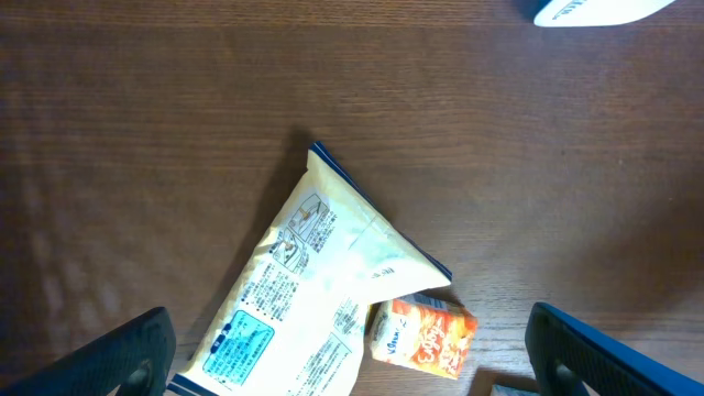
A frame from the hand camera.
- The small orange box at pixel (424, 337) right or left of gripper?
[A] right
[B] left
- A
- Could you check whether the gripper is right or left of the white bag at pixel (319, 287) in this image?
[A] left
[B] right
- B
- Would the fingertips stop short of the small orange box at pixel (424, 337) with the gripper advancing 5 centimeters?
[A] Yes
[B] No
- A
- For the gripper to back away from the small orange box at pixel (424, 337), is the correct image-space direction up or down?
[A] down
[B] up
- B
